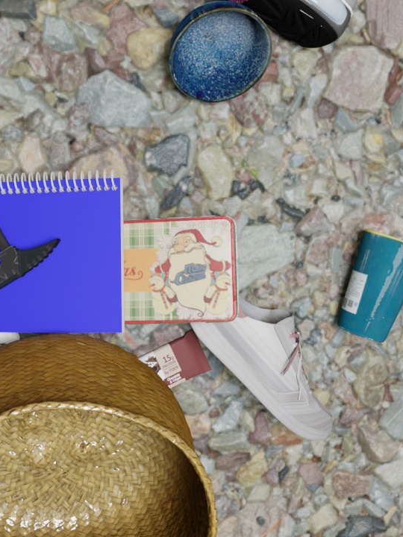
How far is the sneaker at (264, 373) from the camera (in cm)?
79.1
